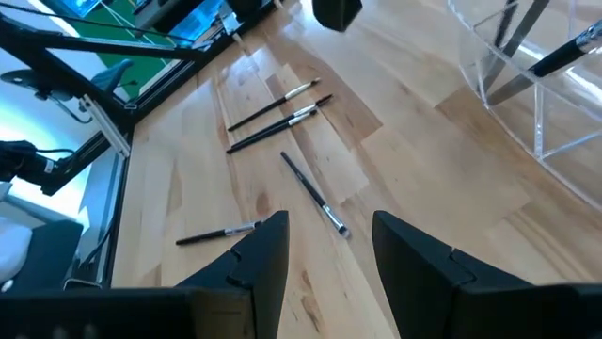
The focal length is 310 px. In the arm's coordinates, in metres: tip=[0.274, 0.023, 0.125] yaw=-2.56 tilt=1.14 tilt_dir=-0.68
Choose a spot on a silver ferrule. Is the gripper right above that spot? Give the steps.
Silver ferrule: at (588, 41)
Going straight down, the gripper lands at: (439, 309)
Gap right in the picture ~ 0.130 m
Gap up in the picture ~ 0.112 m
Picture right, in the arm's axes = (cos(yaw), sin(yaw)) = (cos(-2.56), sin(-2.56)) = (-0.836, -0.549)
Picture up, in the arm's axes = (-sin(yaw), cos(yaw)) = (0.549, -0.836)
Move = gap right * picture right + gap up * picture up = 0.130 * (-0.836, -0.549) + 0.112 * (0.549, -0.836) = (-0.047, -0.165) m
Target = tip + move = (0.274, 0.023) + (-0.047, -0.165) = (0.227, -0.142) m
Length of the move = sqrt((-0.047)**2 + (-0.165)**2) = 0.172 m
Lined up (within 0.02 m)? 0.172 >= 0.02, so no
